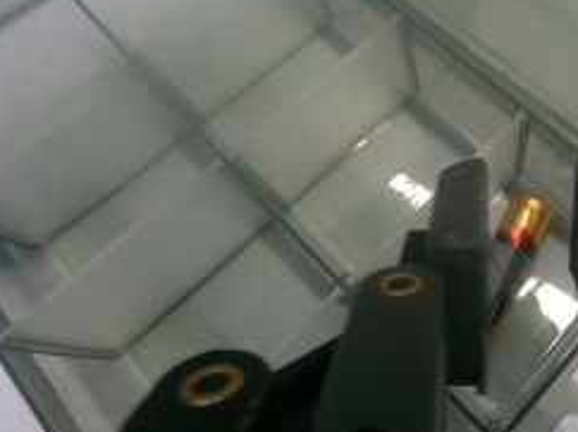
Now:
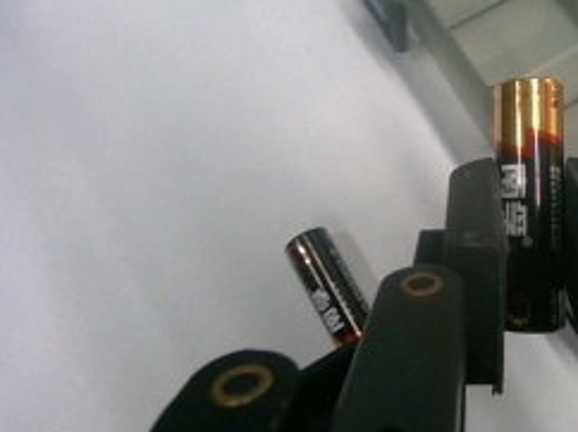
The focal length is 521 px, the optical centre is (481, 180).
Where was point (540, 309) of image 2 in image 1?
moved
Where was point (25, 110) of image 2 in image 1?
out of view
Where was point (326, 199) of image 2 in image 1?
out of view
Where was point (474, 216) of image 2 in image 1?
on the gripper
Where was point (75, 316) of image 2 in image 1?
out of view
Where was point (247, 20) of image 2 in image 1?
out of view
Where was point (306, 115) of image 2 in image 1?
out of view
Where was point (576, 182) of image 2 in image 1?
on the gripper
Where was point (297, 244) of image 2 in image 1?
out of view
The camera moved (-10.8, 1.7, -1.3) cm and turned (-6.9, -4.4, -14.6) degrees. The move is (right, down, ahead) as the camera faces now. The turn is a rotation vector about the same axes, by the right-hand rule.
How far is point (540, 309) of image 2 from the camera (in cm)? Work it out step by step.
Same point in image 1: it moved, so can't triangulate
Depth by eye ≈ 9.6 cm
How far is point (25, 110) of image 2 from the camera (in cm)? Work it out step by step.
Same point in image 1: out of view, so can't triangulate
Depth by eye ≈ 18.6 cm
